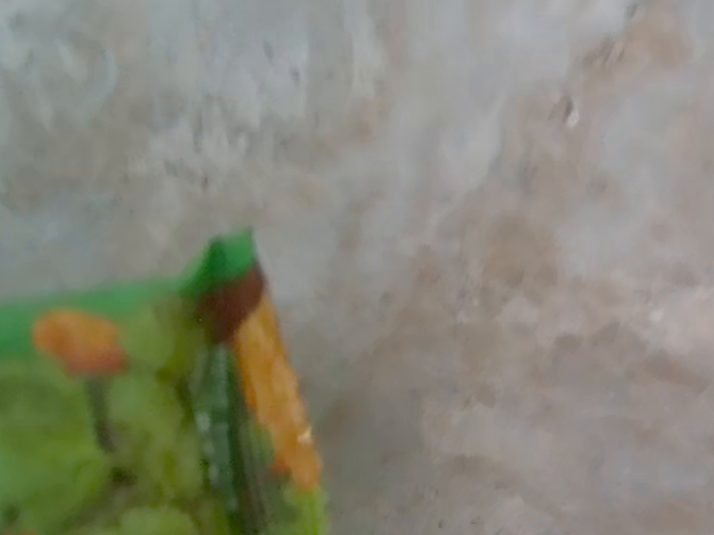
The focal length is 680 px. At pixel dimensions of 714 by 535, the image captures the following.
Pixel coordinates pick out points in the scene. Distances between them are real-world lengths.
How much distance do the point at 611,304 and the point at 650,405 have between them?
1.7cm

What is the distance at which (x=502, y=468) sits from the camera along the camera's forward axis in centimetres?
10.3

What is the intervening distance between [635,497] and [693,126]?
2.28 inches

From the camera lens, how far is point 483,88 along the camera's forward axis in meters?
0.115

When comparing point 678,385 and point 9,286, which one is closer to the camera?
point 678,385

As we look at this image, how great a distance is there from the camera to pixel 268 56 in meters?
0.124

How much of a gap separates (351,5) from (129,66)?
37 millimetres

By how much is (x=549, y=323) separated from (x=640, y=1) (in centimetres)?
5.3

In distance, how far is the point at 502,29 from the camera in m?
0.116

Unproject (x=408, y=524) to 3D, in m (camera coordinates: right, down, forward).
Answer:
(0.008, 0.038, 0.105)

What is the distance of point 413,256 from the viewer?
0.369ft

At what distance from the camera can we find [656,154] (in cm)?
10.7

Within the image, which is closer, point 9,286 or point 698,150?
point 698,150

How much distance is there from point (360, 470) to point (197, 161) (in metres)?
0.053

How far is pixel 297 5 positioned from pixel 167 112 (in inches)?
1.04

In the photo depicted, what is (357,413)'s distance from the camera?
4.34 inches

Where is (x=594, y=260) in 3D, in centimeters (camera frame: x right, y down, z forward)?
(3.8, -0.1, 10.6)

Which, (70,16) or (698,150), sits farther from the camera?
(70,16)

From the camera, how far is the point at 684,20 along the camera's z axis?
0.110 meters

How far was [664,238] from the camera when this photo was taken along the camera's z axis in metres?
0.104

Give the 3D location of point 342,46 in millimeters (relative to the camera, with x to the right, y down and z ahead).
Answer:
(-1, -33, 121)
